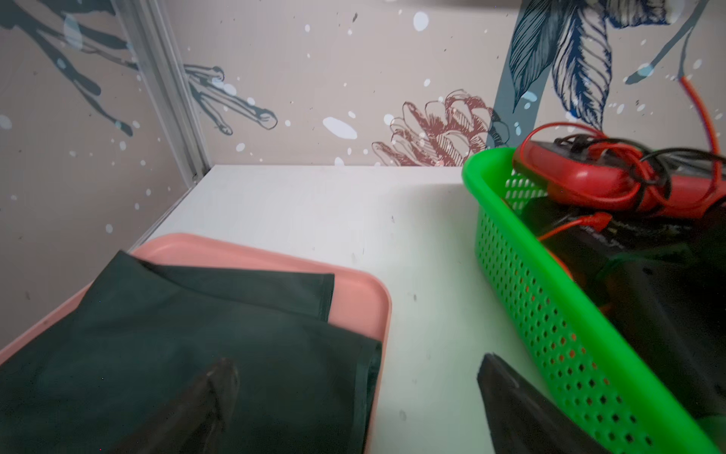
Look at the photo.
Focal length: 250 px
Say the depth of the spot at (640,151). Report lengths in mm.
181
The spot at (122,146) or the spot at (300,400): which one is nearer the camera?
spot at (300,400)
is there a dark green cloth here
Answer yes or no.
yes
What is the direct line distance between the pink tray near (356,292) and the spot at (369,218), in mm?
118
